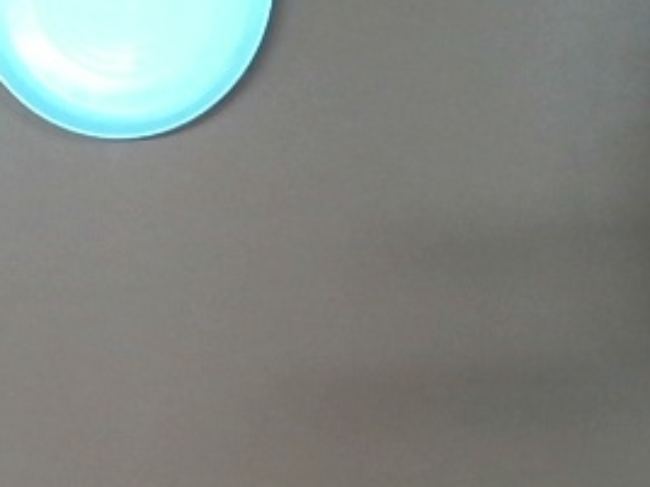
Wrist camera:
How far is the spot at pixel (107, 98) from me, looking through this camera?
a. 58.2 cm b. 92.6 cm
a
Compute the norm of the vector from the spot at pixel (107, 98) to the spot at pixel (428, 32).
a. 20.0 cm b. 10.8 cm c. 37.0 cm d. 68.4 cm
a
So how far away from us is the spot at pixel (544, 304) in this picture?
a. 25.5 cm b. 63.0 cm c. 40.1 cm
b
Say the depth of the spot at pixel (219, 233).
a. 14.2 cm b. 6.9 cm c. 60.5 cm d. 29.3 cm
c
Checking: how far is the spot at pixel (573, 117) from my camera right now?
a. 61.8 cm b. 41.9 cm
a
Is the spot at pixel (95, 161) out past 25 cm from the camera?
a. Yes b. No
a
